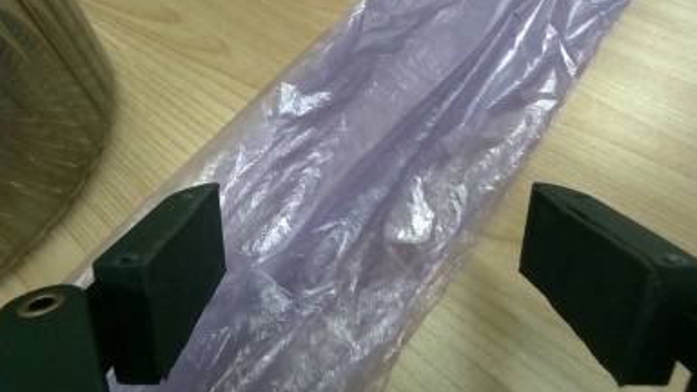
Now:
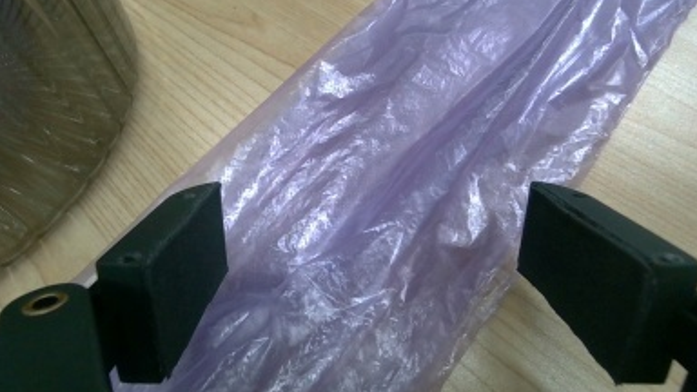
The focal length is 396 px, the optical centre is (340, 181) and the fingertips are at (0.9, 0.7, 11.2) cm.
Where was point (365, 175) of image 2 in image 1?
[321, 183]
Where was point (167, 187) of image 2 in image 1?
[142, 203]
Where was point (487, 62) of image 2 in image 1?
[432, 77]
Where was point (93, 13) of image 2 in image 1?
[70, 49]
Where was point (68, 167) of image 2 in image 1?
[51, 190]
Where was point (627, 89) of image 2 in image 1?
[557, 96]
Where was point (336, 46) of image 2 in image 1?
[296, 68]
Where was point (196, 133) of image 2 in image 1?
[170, 153]
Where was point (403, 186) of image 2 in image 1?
[349, 190]
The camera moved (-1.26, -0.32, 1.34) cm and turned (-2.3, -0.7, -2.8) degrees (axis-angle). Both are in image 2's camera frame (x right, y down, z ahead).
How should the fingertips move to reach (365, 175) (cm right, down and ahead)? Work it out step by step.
Match in image 1: (321, 183)
Lens distortion: small
With the camera's turn undone = (321, 183) rotated by (2.3, 0.7, 2.8) degrees = (326, 166)
Disparity in x = 326 - 365 = -39 px
Pixels from centre = 326 - 340 = -14 px
Depth = (focal length * move right - pixels from centre * move ahead) / disparity = (396 * (-1.26) - (-14) * 1.34) / (-39) = (-498.96 - (-18.76)) / (-39) = -480.2 / (-39) = 12.3 cm
Right of the camera = (x - centre x) * depth / focal length = (365 - 340) * 12.3 / 396 = 0.8 cm
Down from the camera = (y - centre y) * depth / focal length = (175 - 181) * 12.3 / 396 = -0.2 cm
From the fingertips = (right, down, depth) - fingertips = (0.8, -0.2, 12.3) - (0.9, 0.7, 11.2) = (-0.1, -0.9, 1.1) cm
Between the fingers? maybe
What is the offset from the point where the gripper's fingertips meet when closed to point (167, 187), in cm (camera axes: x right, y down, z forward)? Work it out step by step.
Match in image 1: (142, 203)
Lens distortion: small
With the camera's turn undone = (142, 203) rotated by (2.3, 0.7, 2.8) degrees = (148, 177)
Disparity in x = 148 - 167 = -19 px
Pixels from centre = 148 - 340 = -192 px
Depth = (focal length * move right - pixels from centre * move ahead) / disparity = (396 * (-1.26) - (-192) * 1.34) / (-19) = (-498.96 - (-257.28)) / (-19) = -241.68 / (-19) = 12.7 cm
Right of the camera = (x - centre x) * depth / focal length = (167 - 340) * 12.7 / 396 = -5.5 cm
Down from the camera = (y - centre y) * depth / focal length = (187 - 181) * 12.7 / 396 = 0.2 cm
From the fingertips = (right, down, depth) - fingertips = (-5.5, 0.2, 12.7) - (0.9, 0.7, 11.2) = (-6.4, -0.5, 1.5) cm
Between the fingers? no
